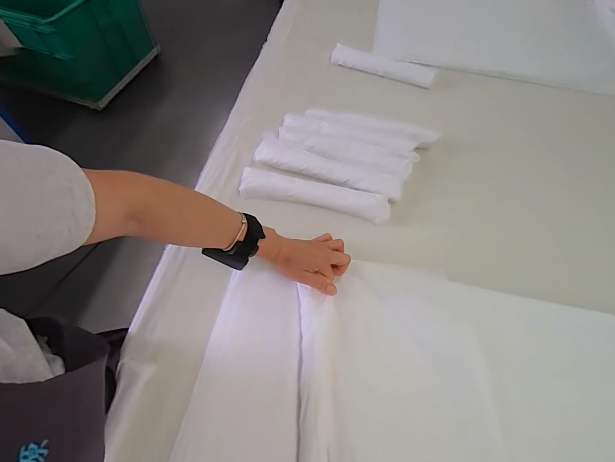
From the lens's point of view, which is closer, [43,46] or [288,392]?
[288,392]

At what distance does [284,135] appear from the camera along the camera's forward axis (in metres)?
0.593

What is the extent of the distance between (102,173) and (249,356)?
0.294 metres

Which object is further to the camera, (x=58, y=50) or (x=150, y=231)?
(x=58, y=50)

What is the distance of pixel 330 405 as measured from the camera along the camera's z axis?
390 mm

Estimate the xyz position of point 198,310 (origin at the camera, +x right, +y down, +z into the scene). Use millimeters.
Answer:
(-162, 119, 447)

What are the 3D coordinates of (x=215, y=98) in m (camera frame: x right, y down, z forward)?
(-0.552, -0.795, 1.796)

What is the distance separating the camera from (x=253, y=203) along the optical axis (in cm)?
56.0

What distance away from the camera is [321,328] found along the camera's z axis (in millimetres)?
437

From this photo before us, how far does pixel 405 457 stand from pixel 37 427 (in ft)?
1.304

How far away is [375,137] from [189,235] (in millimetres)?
406

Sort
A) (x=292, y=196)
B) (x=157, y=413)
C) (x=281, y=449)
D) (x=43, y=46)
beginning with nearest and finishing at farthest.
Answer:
(x=281, y=449) < (x=157, y=413) < (x=292, y=196) < (x=43, y=46)

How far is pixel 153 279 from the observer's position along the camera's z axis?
18.82 inches

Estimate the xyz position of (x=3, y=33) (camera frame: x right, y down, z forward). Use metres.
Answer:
(-0.965, -0.627, 0.952)

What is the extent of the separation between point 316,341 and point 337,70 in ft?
2.213

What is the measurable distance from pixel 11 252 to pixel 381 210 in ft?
1.546

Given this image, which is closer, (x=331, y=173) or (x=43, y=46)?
(x=331, y=173)

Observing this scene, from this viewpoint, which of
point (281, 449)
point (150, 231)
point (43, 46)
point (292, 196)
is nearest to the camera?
point (150, 231)

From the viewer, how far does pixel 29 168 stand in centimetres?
20.2

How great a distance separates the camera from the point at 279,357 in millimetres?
427

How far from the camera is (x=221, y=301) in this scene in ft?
1.486

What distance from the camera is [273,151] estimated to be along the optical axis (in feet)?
1.902

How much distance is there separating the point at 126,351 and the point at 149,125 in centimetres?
159.2
